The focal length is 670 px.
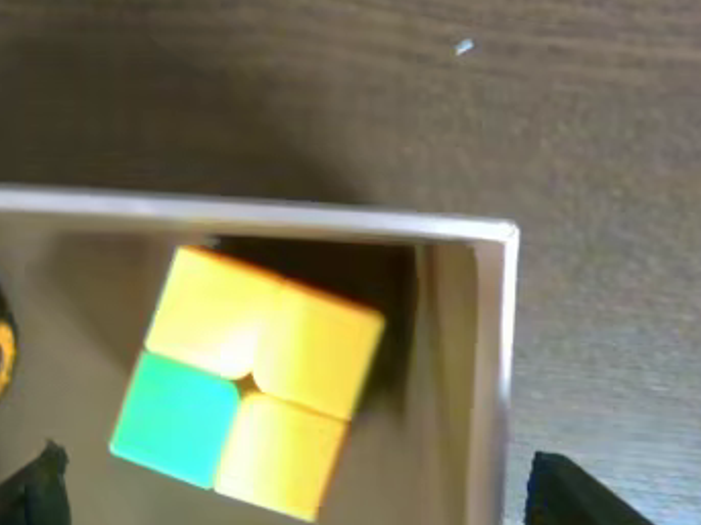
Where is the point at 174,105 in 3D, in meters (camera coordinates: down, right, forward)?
(-0.048, -0.053, 0.195)

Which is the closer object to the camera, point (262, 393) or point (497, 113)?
point (262, 393)

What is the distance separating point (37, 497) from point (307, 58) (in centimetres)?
15.2

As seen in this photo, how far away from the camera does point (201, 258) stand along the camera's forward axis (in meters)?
0.145

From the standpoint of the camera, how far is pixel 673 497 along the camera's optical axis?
0.686ft

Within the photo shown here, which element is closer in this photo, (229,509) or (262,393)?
(262,393)

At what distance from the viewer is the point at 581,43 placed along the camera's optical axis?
20.6 cm

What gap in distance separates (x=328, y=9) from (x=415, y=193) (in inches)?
2.43

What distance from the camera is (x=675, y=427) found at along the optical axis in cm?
20.9

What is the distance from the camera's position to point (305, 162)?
199 mm

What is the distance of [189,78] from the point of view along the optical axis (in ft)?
0.642

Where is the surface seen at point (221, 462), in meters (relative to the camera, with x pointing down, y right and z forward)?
(0.045, -0.029, 0.147)

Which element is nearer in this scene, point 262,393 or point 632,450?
point 262,393

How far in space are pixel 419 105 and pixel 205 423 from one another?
0.114 meters

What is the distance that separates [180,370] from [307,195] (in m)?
0.074

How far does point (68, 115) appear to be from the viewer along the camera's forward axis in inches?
7.58

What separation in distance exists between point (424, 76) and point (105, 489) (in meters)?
0.157

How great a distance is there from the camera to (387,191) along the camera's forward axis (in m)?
0.202

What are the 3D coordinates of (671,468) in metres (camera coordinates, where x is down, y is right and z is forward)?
(0.062, 0.095, 0.209)

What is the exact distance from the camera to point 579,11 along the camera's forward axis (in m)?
0.206

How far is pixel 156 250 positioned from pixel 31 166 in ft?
0.152
